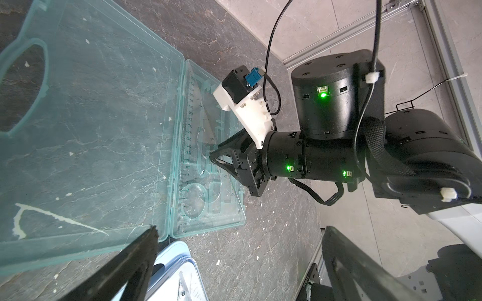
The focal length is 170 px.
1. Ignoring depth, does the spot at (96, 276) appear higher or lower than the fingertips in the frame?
lower
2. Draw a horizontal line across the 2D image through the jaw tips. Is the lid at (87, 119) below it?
no
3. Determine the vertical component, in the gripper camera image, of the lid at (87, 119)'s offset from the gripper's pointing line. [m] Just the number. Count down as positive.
-0.03
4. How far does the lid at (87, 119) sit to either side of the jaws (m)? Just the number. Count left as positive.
+0.15
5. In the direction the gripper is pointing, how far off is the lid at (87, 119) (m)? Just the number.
0.10
